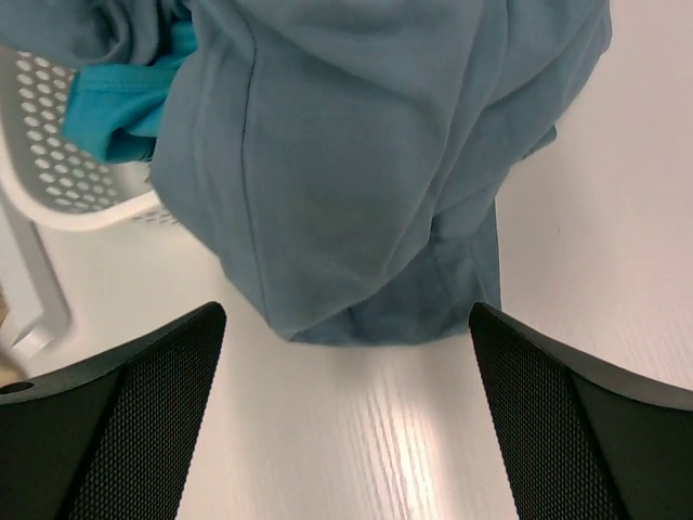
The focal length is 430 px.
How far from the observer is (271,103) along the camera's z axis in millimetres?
156

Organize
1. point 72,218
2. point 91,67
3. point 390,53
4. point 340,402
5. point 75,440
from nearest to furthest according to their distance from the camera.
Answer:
point 75,440
point 390,53
point 91,67
point 72,218
point 340,402

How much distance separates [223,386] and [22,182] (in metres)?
0.176

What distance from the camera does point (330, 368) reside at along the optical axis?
10.82 inches

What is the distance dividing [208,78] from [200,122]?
17mm

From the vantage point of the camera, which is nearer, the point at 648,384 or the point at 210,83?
the point at 648,384

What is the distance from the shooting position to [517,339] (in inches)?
4.44

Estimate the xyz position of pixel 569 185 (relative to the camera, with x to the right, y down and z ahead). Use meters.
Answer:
(0.137, -0.049, 0.265)

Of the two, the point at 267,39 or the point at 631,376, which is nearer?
the point at 631,376

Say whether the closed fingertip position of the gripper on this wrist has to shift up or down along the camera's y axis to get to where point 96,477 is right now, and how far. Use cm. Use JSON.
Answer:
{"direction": "down", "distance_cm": 2.4}

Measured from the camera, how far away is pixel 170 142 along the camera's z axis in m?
0.178

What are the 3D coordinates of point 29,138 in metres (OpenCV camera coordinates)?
(-0.215, -0.083, 0.279)

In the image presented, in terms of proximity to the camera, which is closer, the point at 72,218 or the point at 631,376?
the point at 631,376

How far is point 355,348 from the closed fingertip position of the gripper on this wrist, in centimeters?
13.0

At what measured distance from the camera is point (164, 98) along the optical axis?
0.215m

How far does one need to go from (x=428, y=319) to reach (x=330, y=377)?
73 mm

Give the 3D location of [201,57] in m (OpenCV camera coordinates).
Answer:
(-0.061, -0.084, 0.171)

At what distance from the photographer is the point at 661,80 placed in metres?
0.266

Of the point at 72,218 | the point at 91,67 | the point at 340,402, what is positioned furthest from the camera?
the point at 340,402

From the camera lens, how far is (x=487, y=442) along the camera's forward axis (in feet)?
0.810

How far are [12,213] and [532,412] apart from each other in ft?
1.333

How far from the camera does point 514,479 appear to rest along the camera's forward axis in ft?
0.375

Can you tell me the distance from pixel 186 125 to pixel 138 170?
0.198 meters

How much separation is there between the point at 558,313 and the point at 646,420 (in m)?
0.205

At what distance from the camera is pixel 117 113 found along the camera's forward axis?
21.3 centimetres

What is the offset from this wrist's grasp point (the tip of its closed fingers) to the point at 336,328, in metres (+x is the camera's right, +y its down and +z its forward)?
(-0.008, 0.025, 0.120)

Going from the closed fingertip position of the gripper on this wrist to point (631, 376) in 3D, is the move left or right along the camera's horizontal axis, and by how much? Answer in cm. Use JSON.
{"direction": "right", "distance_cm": 6.0}
